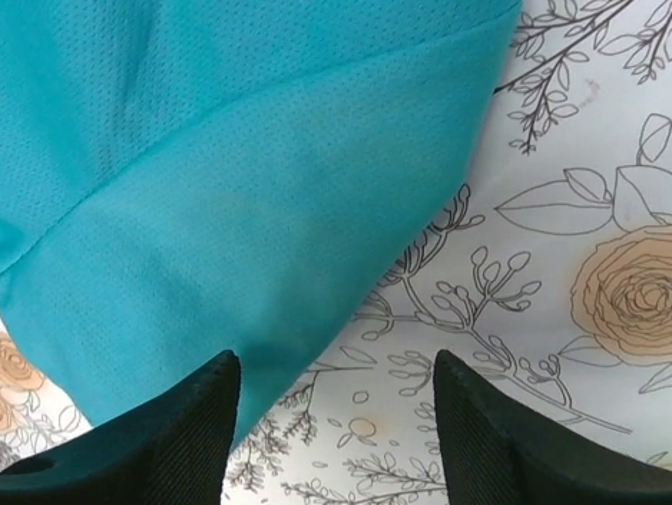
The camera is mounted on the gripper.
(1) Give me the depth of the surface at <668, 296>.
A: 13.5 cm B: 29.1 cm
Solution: A
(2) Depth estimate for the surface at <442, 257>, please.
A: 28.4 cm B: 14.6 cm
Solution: B
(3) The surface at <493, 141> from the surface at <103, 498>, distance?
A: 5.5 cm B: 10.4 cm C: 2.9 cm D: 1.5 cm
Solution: B
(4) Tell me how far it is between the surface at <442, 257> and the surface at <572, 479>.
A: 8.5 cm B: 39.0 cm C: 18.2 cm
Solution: A
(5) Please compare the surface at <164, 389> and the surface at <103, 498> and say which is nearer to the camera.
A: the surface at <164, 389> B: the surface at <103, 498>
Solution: B
